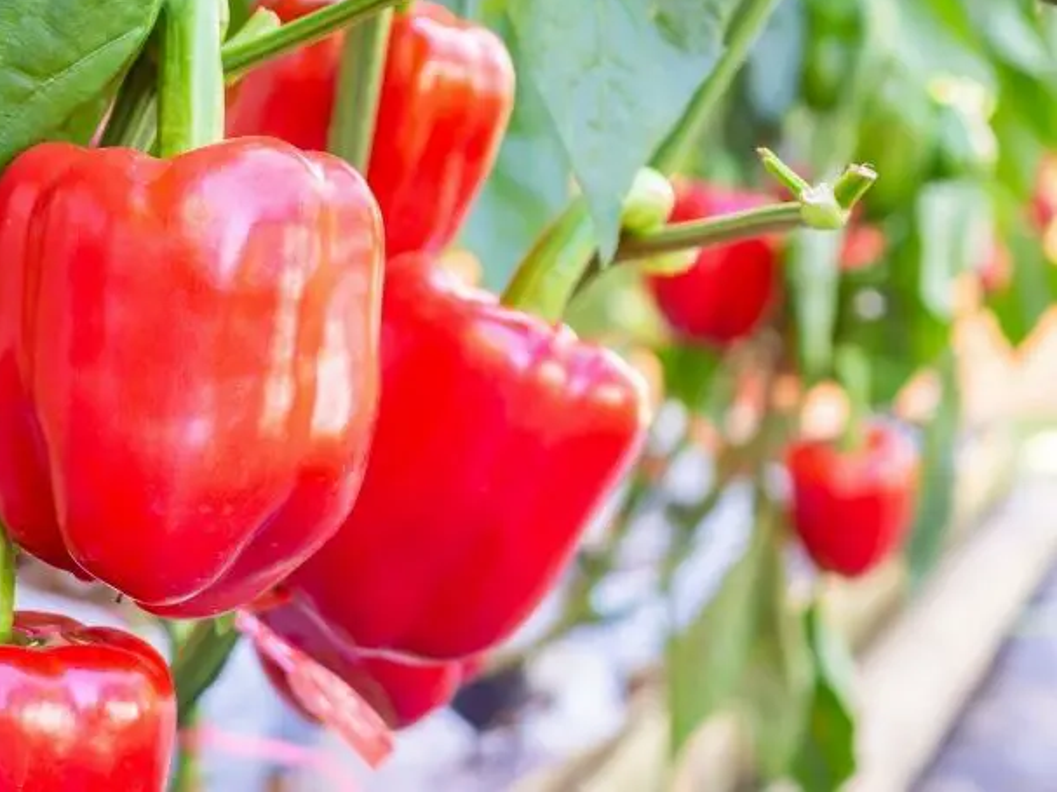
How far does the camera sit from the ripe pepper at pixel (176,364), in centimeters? ~46.8 cm
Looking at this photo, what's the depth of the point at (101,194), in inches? ~18.4 in
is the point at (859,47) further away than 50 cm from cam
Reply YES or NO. YES
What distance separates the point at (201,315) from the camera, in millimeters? ~468 mm
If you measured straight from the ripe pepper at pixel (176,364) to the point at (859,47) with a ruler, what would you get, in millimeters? ~567 mm
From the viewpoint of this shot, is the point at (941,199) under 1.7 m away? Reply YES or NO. YES
